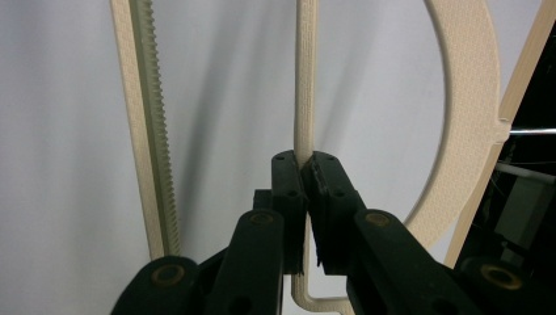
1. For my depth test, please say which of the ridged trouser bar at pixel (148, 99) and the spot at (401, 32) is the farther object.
The spot at (401, 32).
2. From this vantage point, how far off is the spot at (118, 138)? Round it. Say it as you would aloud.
Sixteen centimetres.
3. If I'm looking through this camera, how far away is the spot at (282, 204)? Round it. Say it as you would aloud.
Eight centimetres.
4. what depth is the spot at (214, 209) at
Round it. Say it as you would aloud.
Twenty centimetres.
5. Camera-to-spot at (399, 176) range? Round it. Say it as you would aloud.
Twenty-nine centimetres.
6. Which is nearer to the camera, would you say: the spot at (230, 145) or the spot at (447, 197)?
The spot at (447, 197).
